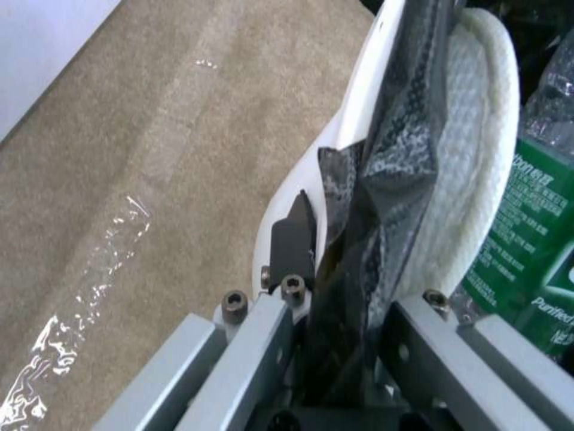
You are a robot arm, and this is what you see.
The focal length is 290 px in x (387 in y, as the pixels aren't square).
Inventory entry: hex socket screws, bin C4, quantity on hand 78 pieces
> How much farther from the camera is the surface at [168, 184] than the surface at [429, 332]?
434mm
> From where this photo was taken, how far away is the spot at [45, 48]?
419mm
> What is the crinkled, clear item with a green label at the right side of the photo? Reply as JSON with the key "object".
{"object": "plastic bottle"}
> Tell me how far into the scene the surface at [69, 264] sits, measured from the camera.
417mm
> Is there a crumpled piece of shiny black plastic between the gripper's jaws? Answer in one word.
Yes
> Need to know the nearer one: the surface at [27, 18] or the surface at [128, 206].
the surface at [27, 18]
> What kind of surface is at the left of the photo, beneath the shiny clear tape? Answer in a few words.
A plain brown, cardboard-like surface
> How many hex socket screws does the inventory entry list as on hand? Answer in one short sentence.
The entry lists 78 pieces on hand.
